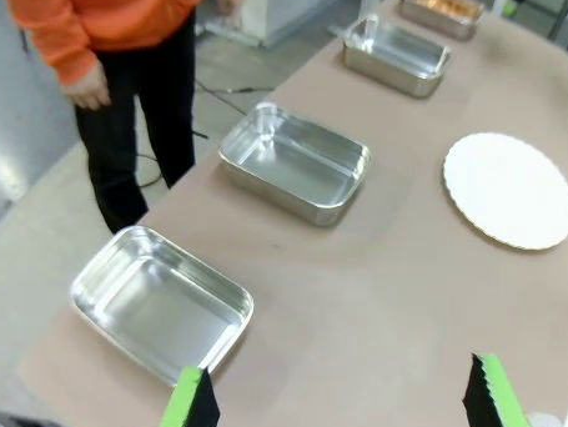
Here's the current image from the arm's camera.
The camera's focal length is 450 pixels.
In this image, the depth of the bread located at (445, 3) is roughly 0.945 m.
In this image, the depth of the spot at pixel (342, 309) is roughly 0.516 m.
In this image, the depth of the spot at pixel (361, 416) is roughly 0.442 m.
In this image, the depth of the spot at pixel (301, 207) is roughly 0.560 m.
